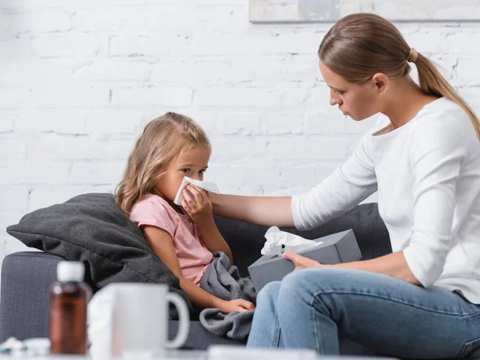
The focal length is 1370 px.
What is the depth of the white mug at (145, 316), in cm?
164.1
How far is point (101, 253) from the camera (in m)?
2.374
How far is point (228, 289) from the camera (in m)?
2.539
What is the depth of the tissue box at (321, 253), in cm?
243.4
